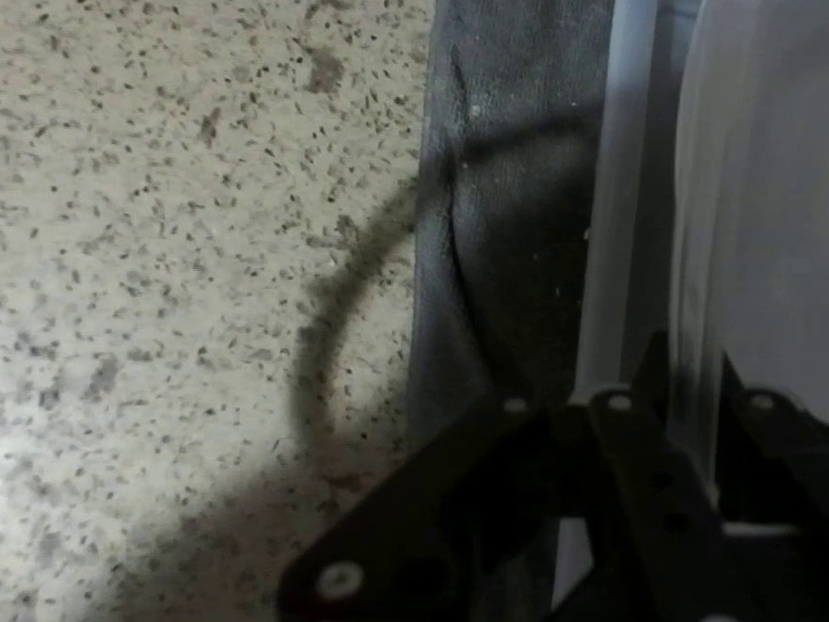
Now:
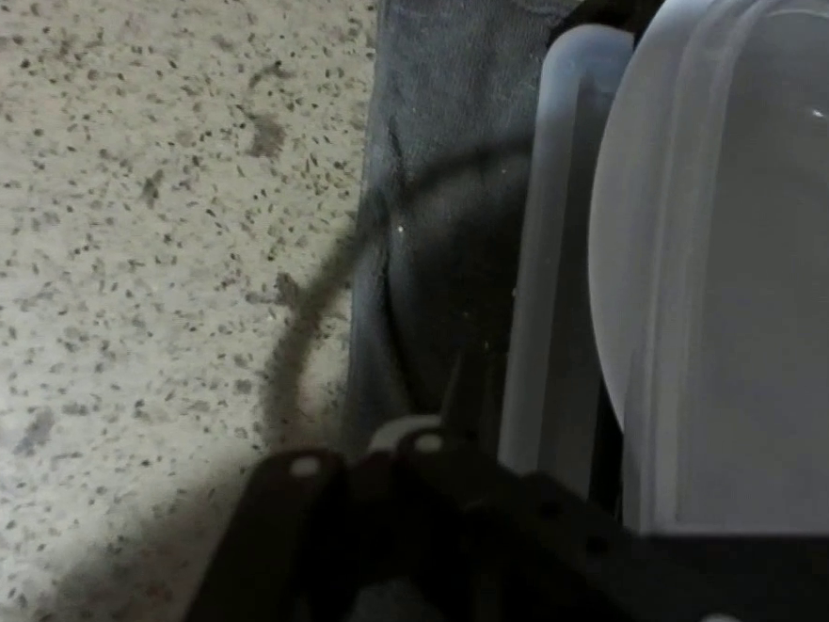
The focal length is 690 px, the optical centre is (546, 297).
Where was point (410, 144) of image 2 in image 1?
[474, 75]
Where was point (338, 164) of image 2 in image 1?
[399, 99]
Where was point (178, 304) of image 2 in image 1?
[238, 248]
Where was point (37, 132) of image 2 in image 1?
[94, 69]
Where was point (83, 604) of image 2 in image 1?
[152, 554]
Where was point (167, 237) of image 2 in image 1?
[225, 178]
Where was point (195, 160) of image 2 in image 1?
[252, 97]
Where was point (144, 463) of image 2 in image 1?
[208, 412]
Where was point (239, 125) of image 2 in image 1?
[296, 59]
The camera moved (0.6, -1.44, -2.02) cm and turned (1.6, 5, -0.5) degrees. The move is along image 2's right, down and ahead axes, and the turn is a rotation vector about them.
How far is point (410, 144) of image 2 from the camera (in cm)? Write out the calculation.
Same point in image 1: (474, 75)
Lens distortion: small
Without the rotation = (474, 75) rotated by (-1.6, -5, 0.5) degrees = (415, 93)
Parallax in y = 93 - 144 = -51 px
Pixels from centre = 93 - 297 = -204 px
Depth = (focal length · move down - pixels from centre · move ahead) / parallax = (690 · (-1.44) - (-204) · (-2.02)) / (-51) = (-993.6 - 412.08) / (-51) = -1405.68 / (-51) = 27.6 cm
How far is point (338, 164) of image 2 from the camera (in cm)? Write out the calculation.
Same point in image 1: (399, 99)
Lens distortion: small
Without the rotation = (399, 99) rotated by (-1.6, -5, 0.5) degrees = (338, 114)
Parallax in y = 114 - 164 = -50 px
Pixels from centre = 114 - 297 = -183 px
Depth = (focal length · move down - pixels from centre · move ahead) / parallax = (690 · (-1.44) - (-183) · (-2.02)) / (-50) = (-993.6 - 369.66) / (-50) = -1363.26 / (-50) = 27.3 cm
